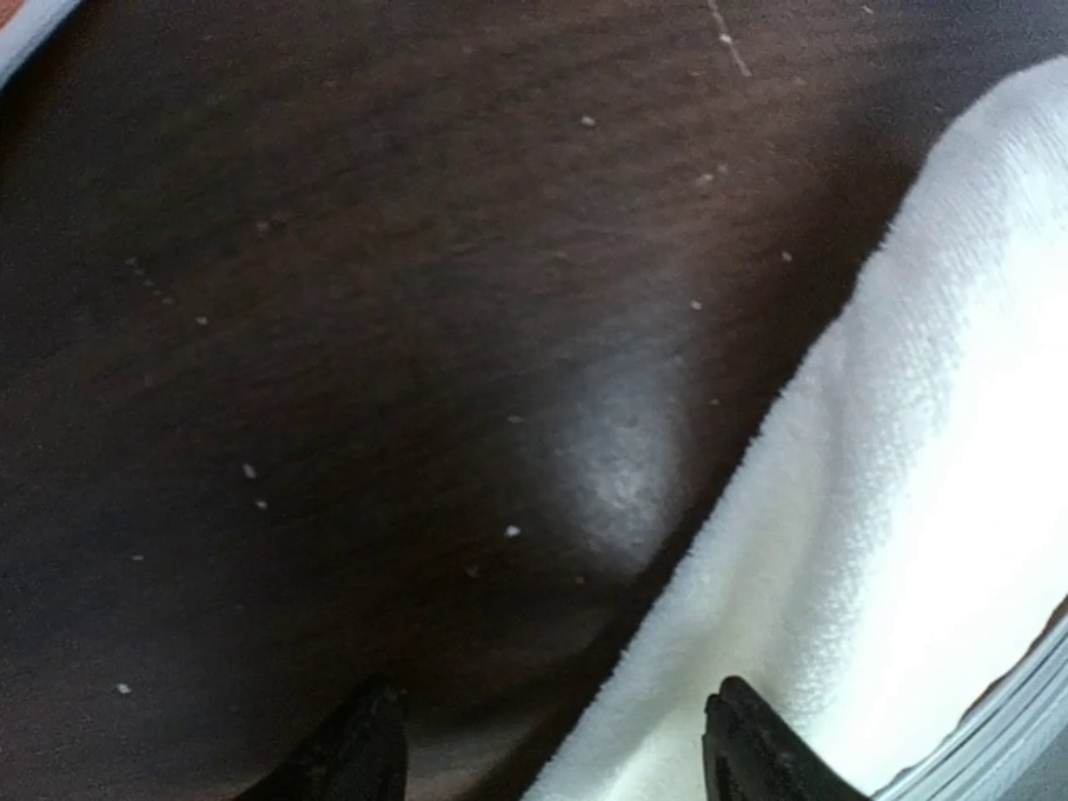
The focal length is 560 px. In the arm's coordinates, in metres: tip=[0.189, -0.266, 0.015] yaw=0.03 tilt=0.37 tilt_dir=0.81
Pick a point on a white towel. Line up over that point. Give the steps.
White towel: at (873, 571)
Spot straight below the gripper: (541, 679)
Offset right in the picture ≈ 0.067 m
Offset up in the picture ≈ 0.019 m
Picture right, in the arm's axes = (cos(yaw), sin(yaw)) = (cos(0.03), sin(0.03)) = (1.000, 0.030)
Picture up, in the arm's axes = (-sin(yaw), cos(yaw)) = (-0.030, 1.000)
Move = offset right * picture right + offset up * picture up = 0.067 * (1.000, 0.030) + 0.019 * (-0.030, 1.000) = (0.066, 0.021) m
Target = tip + move = (0.189, -0.266) + (0.066, 0.021) = (0.255, -0.245) m
Length of the move = sqrt(0.066^2 + 0.021^2) = 0.069 m
Lined up before the move (within 0.02 m)? 0.069 >= 0.02, so no
